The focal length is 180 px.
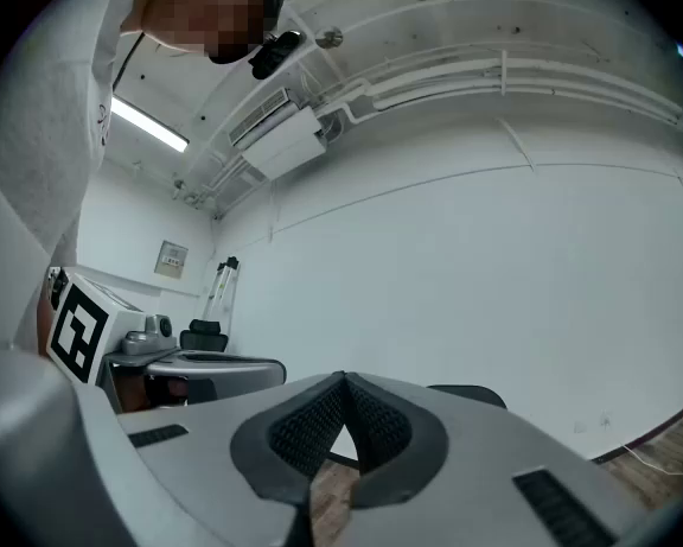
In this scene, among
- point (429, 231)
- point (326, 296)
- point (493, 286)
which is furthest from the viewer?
point (326, 296)

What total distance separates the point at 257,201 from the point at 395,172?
189.2 centimetres

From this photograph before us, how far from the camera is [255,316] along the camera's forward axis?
1.64m

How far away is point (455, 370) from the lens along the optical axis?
2.466ft

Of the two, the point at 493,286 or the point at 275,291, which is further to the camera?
the point at 275,291

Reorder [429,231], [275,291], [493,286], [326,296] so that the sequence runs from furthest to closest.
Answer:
[275,291]
[326,296]
[429,231]
[493,286]

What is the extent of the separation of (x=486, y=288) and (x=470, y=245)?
0.27 metres

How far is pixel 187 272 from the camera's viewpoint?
2.38 meters

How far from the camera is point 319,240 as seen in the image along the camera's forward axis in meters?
1.48

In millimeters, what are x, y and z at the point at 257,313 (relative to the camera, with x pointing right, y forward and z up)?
(-820, 1634, -390)

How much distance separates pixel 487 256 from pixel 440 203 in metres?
0.45

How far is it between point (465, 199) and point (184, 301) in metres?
3.61

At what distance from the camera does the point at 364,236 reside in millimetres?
1261

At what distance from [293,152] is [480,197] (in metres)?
1.67

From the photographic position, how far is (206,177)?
2073mm

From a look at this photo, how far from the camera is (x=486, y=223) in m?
0.86

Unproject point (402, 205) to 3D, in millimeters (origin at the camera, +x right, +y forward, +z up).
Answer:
(425, 1179, 475)

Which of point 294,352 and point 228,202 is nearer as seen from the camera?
point 294,352

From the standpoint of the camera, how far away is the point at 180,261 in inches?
90.62

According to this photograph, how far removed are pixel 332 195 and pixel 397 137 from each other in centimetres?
82.8

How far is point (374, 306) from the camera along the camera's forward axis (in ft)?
3.54

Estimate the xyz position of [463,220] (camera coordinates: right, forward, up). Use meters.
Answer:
(0.733, 0.945, 0.330)

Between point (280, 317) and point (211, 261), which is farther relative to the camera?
point (211, 261)
